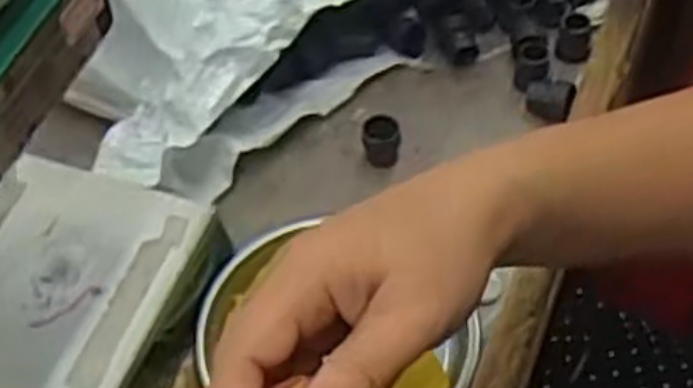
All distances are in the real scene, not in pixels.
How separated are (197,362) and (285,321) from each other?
17.0cm

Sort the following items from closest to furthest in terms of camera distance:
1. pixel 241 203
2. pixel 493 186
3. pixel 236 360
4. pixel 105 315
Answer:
pixel 236 360, pixel 493 186, pixel 105 315, pixel 241 203

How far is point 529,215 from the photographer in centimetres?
36.8

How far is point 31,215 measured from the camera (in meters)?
0.496

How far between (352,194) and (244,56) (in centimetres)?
9.8

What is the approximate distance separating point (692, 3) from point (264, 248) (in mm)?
688

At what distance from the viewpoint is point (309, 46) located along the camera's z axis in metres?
0.588

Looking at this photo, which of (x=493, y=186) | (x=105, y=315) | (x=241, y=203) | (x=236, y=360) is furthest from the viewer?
(x=241, y=203)

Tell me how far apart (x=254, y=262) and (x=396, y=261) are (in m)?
0.179

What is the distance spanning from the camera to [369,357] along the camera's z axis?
336 mm

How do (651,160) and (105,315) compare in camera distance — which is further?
(105,315)

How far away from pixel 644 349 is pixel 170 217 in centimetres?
27.5

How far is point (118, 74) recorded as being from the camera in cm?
57.1

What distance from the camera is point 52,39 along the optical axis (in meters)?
0.352

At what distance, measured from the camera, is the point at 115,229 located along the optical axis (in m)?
0.491

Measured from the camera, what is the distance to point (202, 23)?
0.549 meters

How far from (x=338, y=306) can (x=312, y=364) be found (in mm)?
32

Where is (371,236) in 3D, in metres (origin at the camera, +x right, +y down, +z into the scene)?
(0.008, 0.014, 0.350)

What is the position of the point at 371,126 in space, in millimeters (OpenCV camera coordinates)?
(13, -36, 548)

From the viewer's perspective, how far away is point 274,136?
561mm

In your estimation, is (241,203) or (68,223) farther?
(241,203)

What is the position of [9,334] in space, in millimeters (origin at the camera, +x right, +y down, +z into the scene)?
(-150, 63, 460)

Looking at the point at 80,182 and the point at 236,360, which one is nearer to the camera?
the point at 236,360
